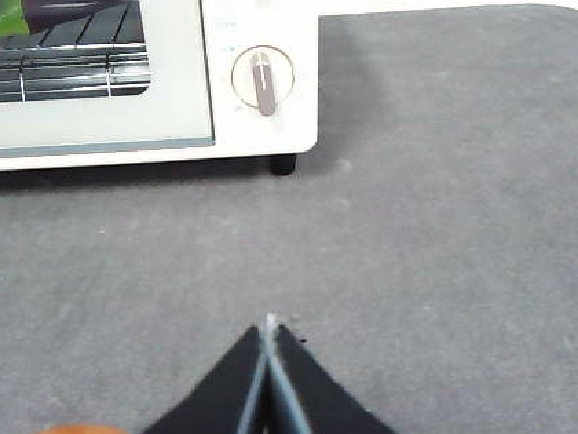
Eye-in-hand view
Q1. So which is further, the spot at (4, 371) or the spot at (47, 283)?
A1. spot at (47, 283)

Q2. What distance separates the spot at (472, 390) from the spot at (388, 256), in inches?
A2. 4

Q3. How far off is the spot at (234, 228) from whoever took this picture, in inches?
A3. 15

